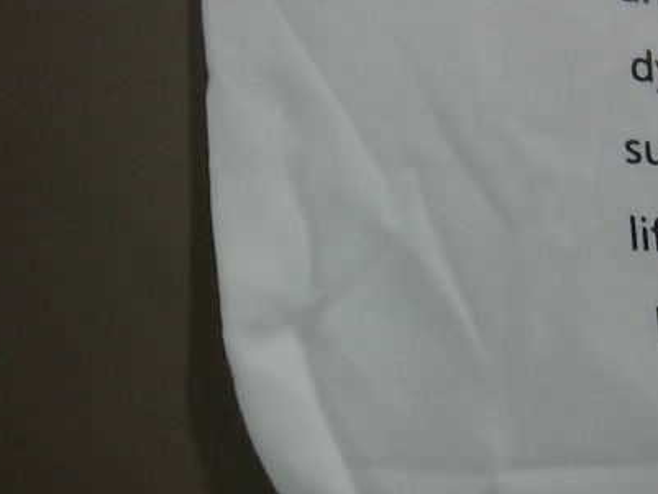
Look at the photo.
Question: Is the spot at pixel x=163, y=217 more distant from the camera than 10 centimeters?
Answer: Yes.

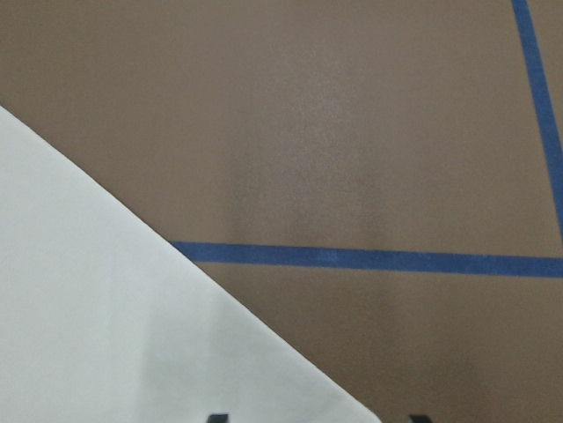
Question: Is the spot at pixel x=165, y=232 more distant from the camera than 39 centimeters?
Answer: No.

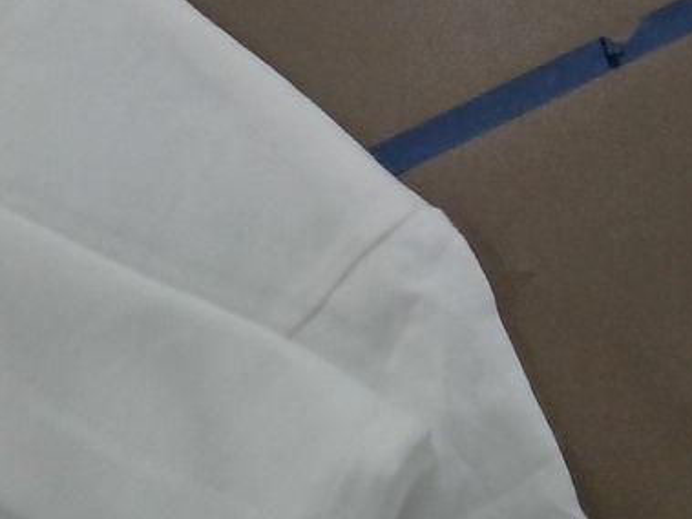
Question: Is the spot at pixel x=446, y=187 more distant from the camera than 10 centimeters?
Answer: Yes.

